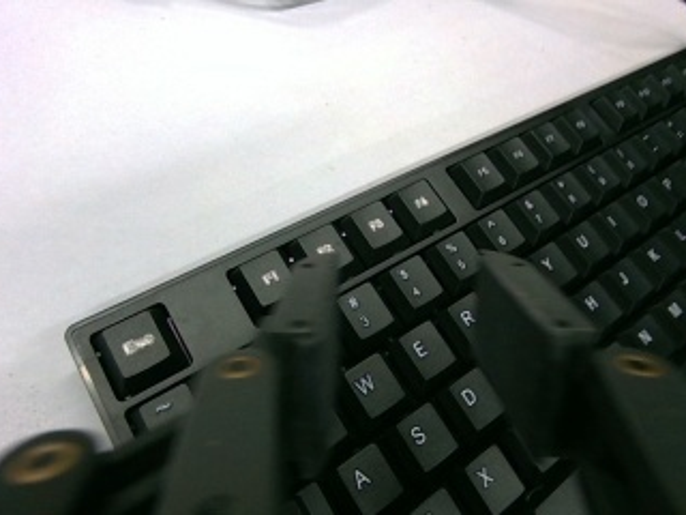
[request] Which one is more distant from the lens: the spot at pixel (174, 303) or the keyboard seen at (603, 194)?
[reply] the keyboard seen at (603, 194)
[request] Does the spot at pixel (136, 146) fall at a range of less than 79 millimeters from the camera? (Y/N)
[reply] N
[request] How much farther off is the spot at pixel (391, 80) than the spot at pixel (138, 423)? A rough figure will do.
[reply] around 95 millimeters
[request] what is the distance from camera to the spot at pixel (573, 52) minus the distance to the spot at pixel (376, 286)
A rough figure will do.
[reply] around 102 millimeters
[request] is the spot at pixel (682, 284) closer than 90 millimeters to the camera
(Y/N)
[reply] N
